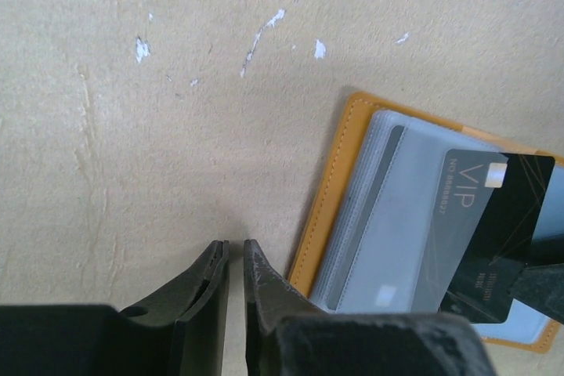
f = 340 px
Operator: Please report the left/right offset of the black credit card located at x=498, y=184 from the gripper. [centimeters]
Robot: right: 11.7
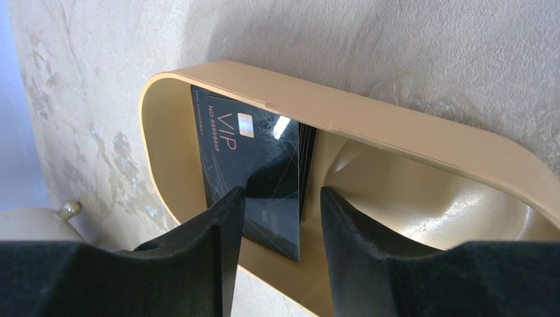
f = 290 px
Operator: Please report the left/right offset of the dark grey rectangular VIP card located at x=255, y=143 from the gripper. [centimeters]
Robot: left: 1.2
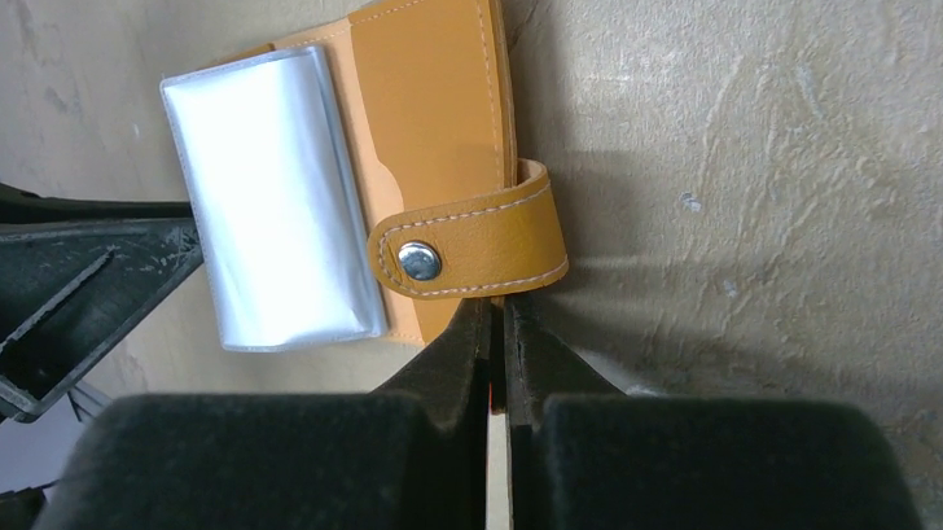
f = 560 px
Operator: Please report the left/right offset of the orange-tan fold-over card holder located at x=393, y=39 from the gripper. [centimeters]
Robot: left: 2.6
